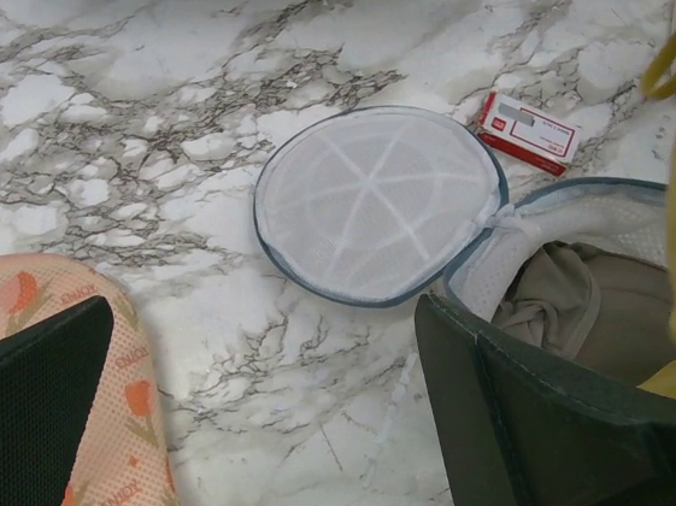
(1) Tell me which way, left or right, the TCP should go for the lid at <380, 189>. Answer in a sentence.
Solution: Relative to the end effector, the lid at <380, 189> falls on the right.
(2) The small red-white box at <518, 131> on the left side of the tool? (yes/no)
Solution: No
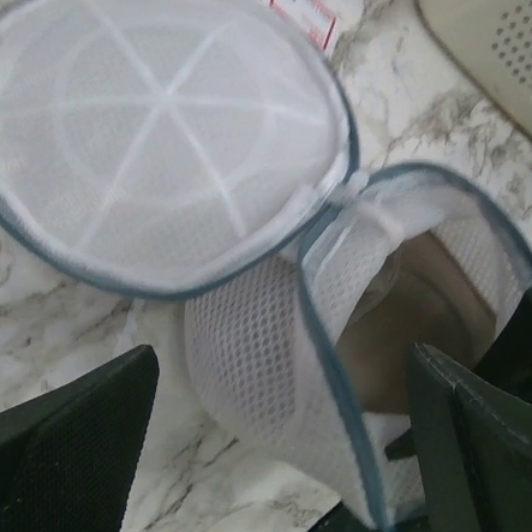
(3) Tell me which way, left or right, the TCP should go for the lid. Answer in a sentence.
Solution: Relative to the end effector, the lid falls on the left.
